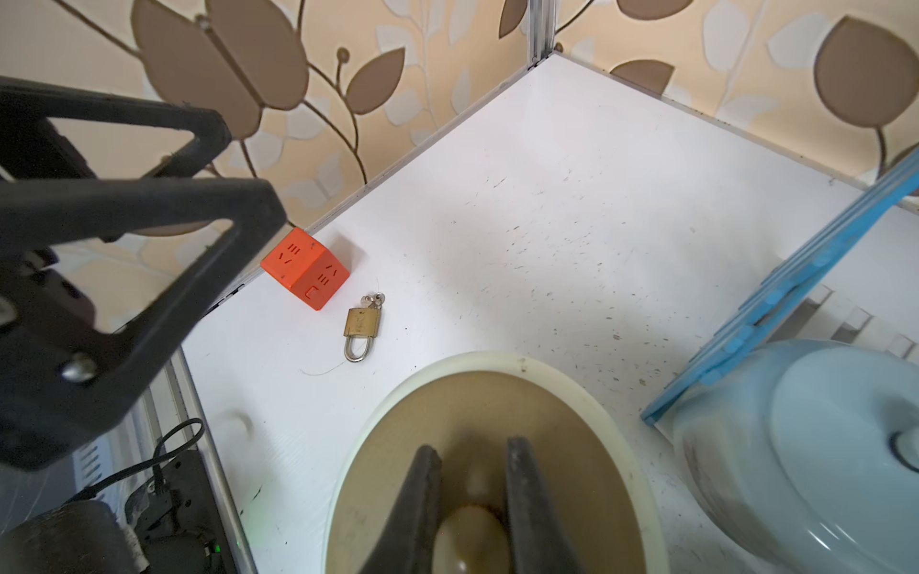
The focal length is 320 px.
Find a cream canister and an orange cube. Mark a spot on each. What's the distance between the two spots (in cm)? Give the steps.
Cream canister: at (497, 361), depth: about 11.2 cm
Orange cube: at (304, 268), depth: about 35.8 cm
Difference across the image: about 19.5 cm
Depth difference = 35.8 - 11.2 = 24.6 cm
Total distance = sqrt(difference across the image^2 + depth difference^2) = sqrt(19.5^2 + 24.6^2) = 31.4 cm
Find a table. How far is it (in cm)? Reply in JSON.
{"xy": [547, 199], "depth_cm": 42.4}
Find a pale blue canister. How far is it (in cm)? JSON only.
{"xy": [796, 447], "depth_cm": 15.9}
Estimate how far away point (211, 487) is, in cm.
31.8
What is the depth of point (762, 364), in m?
0.180
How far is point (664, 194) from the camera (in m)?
0.402
